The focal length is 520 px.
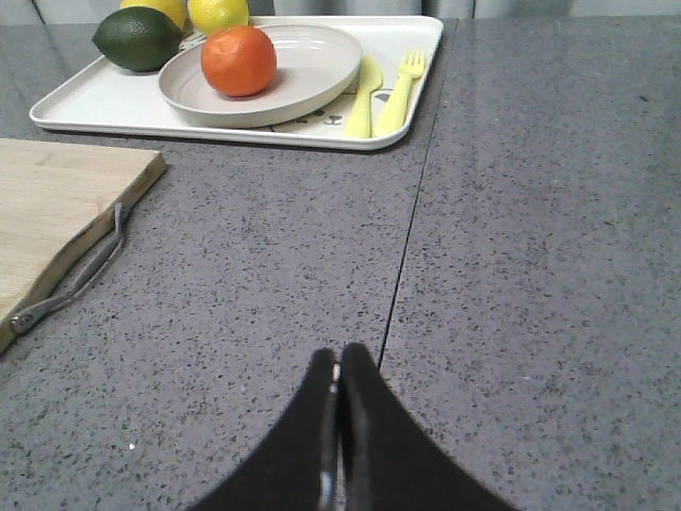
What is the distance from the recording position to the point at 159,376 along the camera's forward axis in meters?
0.285

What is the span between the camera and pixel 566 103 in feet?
1.502

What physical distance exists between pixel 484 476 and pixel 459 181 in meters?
0.219

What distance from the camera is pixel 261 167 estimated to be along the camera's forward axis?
1.413 ft

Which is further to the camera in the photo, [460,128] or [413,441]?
[460,128]

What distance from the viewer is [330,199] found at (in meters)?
0.388

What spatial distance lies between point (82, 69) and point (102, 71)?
0.038 metres

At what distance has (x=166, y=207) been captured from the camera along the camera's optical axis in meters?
0.400

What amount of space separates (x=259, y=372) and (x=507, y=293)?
148mm

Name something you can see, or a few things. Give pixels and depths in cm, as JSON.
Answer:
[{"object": "yellow fork", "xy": [404, 86], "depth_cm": 48.7}]

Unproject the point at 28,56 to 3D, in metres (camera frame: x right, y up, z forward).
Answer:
(-0.389, 0.234, 0.666)

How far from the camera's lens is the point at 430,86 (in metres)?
0.508

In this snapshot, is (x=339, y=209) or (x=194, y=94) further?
(x=194, y=94)

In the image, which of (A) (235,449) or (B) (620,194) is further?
(B) (620,194)

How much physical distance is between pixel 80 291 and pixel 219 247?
0.090 meters

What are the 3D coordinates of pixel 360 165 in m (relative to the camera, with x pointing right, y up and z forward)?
(0.018, 0.062, 0.418)

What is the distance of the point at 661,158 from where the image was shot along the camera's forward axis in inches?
15.24

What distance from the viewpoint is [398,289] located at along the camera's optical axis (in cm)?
31.6
